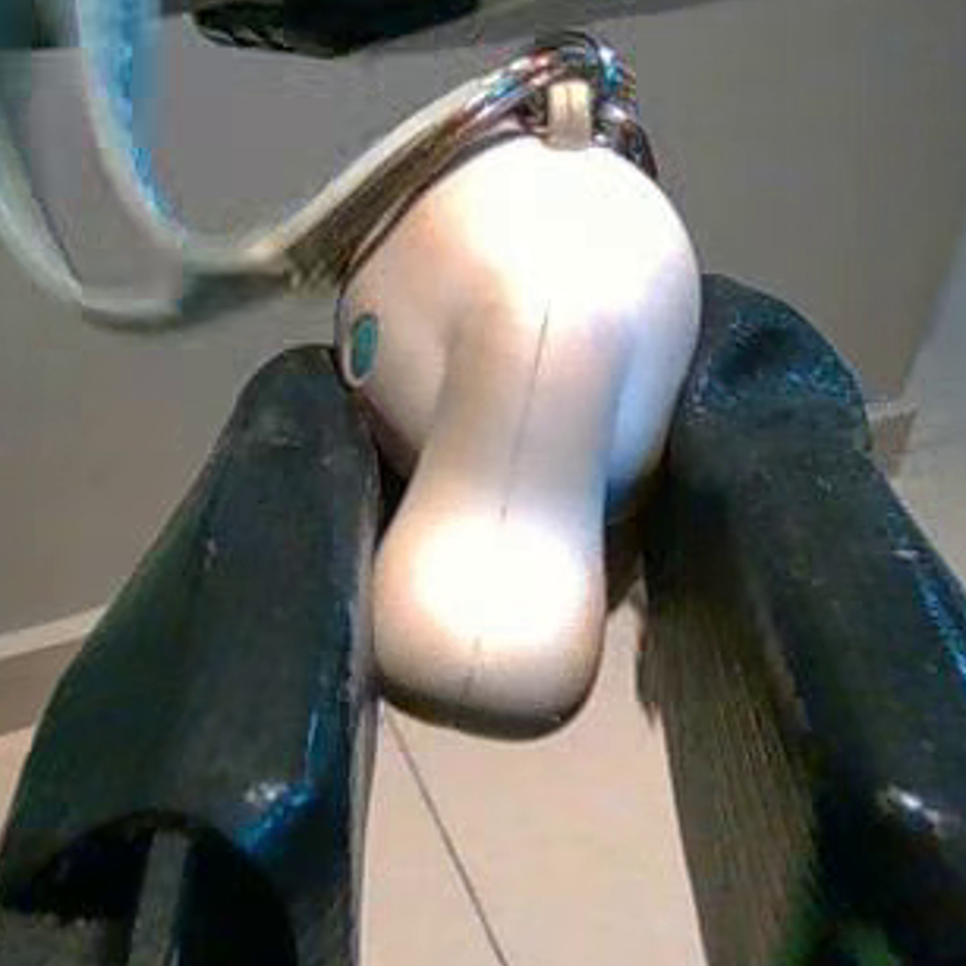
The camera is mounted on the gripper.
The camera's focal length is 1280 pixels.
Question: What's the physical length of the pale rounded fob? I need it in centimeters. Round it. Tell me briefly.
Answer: Best guess, 4 cm.

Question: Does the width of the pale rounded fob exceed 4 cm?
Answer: no

